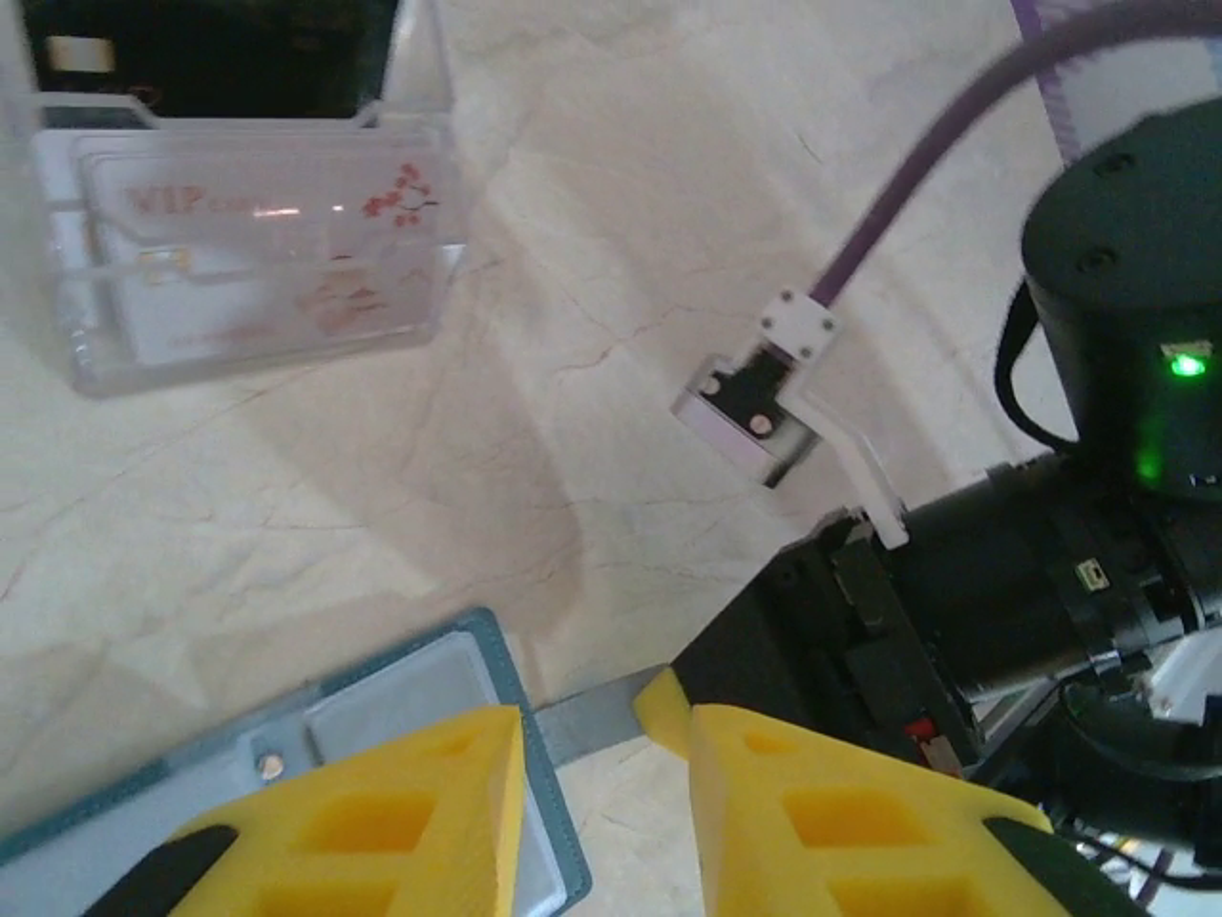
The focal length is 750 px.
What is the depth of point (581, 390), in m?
0.285
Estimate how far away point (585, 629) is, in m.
0.271
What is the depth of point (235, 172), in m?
0.185
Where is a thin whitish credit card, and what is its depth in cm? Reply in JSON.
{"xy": [264, 243], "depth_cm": 19.8}
